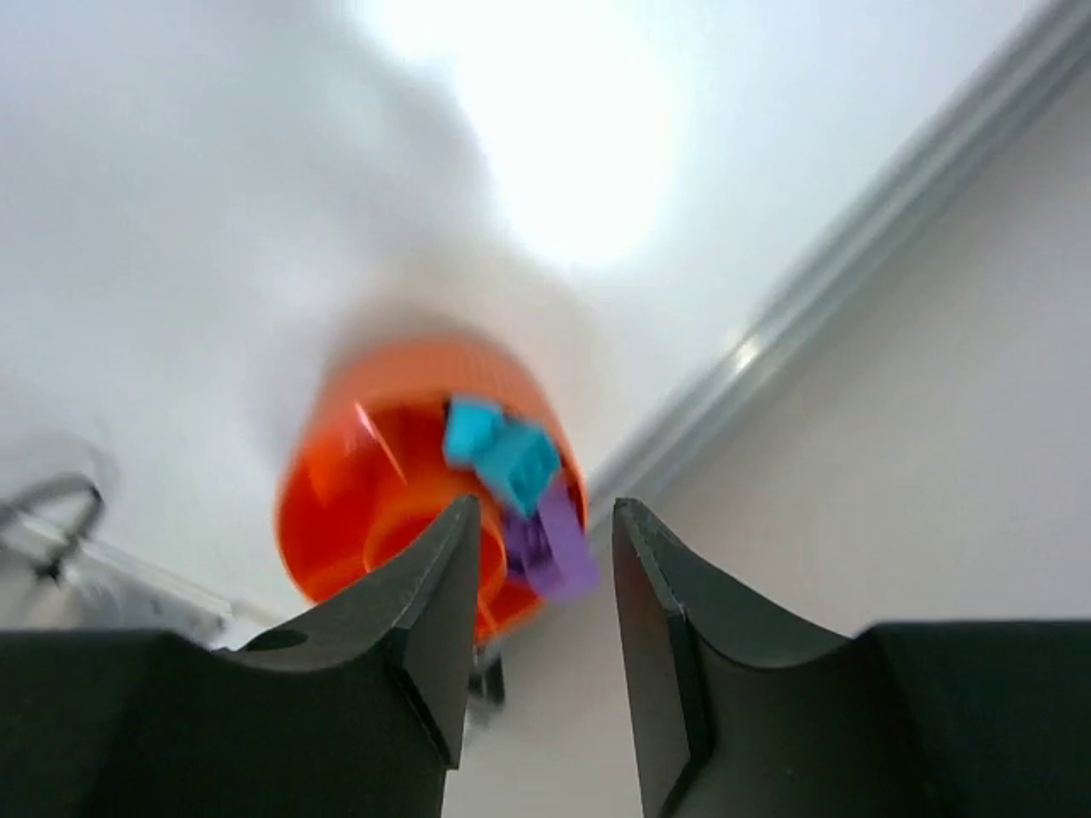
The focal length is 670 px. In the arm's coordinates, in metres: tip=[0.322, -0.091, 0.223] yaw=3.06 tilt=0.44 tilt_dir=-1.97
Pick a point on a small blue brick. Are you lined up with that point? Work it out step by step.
Small blue brick: pixel (517, 464)
Going straight down, the gripper lands at: (484, 267)
Error right in the picture: about 0.005 m
Error up in the picture: about -0.067 m
Picture right, in the arm's axes = (cos(yaw), sin(yaw)) = (cos(3.06), sin(3.06)) = (-0.997, 0.082)
Picture up, in the arm's axes = (-sin(yaw), cos(yaw)) = (-0.082, -0.997)
Move = error right * picture right + error up * picture up = 0.005 * (-0.997, 0.082) + (-0.067) * (-0.082, -0.997) = (0.001, 0.067) m
Goal = tip + move = (0.322, -0.091) + (0.001, 0.067) = (0.323, -0.024) m
Distance to move = sqrt(0.001^2 + 0.067^2) = 0.067 m
Lined up (within 0.02 m)? 0.067 >= 0.02, so no
